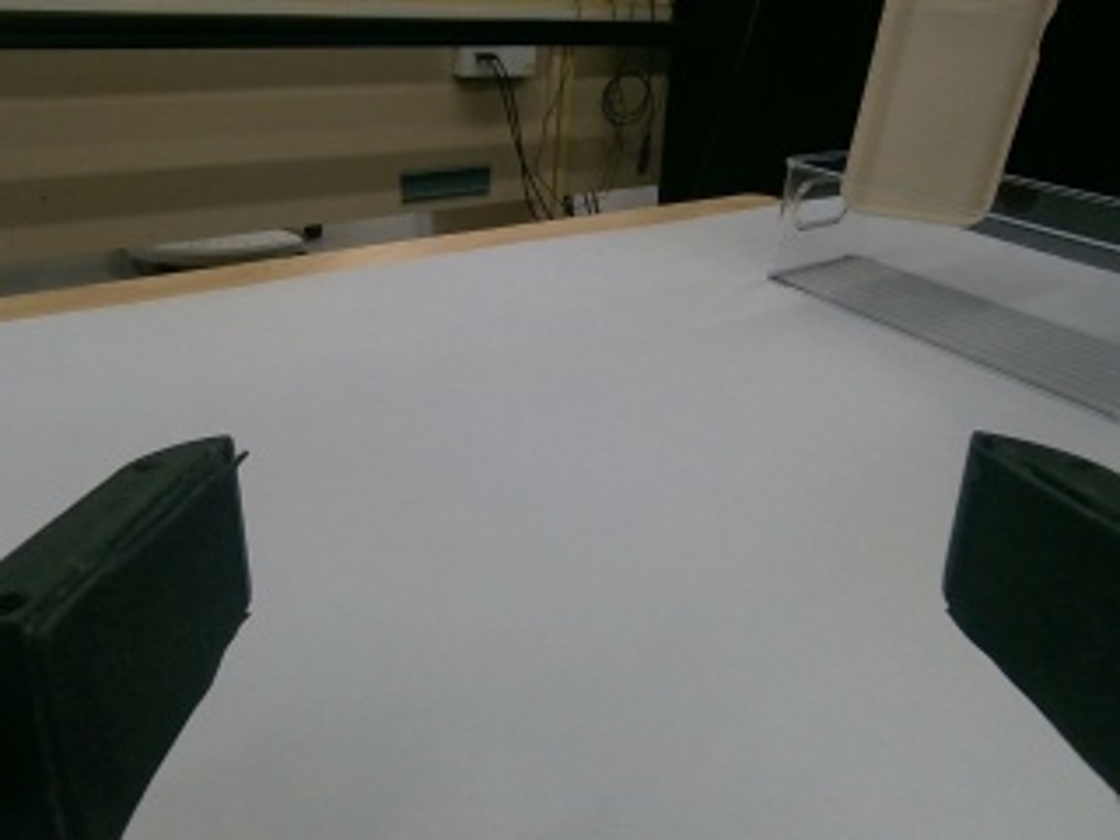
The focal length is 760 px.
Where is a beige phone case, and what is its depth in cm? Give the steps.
Pixel: (957, 43)
Opposite edges: (869, 85), (1016, 119)
Size in the image = √((1016 - 869)² + (119 - 85)²) = 151 px
True size ≈ 7.6 cm
Depth = focal length × true size / size in the image = 760 × 7.6 / 151 = 38.3 cm
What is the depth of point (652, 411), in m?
0.330
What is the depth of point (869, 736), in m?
0.190
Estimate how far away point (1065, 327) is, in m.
0.427
